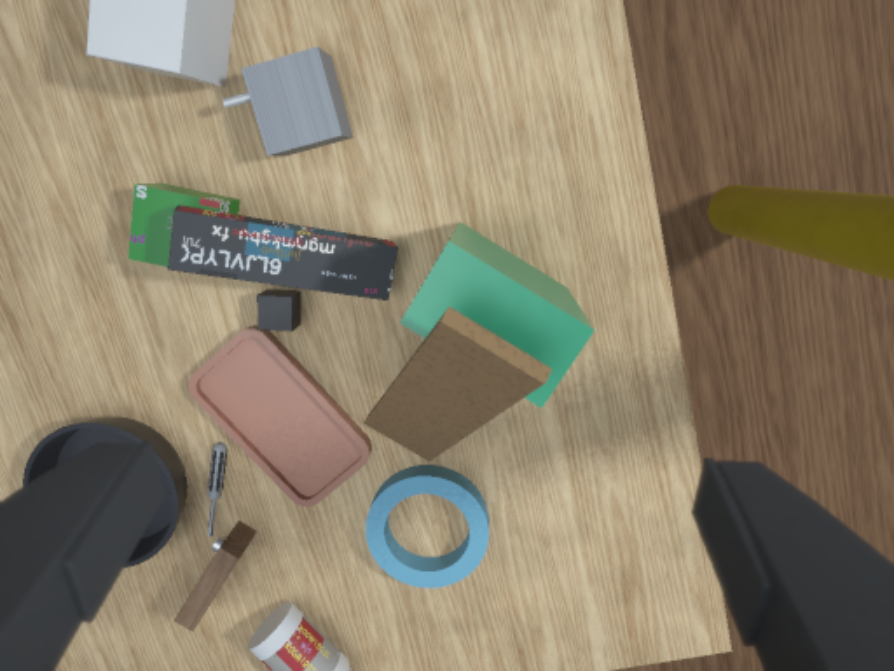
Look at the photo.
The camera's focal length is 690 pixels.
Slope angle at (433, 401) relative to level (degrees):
51
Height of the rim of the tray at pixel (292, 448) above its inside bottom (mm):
8
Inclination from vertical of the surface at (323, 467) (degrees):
90
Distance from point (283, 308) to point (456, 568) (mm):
275
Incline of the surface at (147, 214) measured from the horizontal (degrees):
0
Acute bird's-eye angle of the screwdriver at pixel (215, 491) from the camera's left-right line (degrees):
79
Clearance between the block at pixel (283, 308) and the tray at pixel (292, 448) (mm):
6
